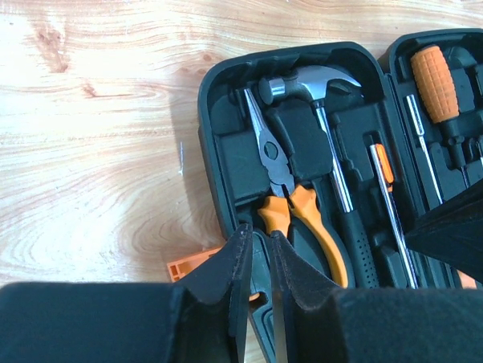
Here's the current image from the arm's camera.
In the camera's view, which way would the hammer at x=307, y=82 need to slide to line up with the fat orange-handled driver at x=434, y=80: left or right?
right

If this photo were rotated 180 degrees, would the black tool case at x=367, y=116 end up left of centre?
yes

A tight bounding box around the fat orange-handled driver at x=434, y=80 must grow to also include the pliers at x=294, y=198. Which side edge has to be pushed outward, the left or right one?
left

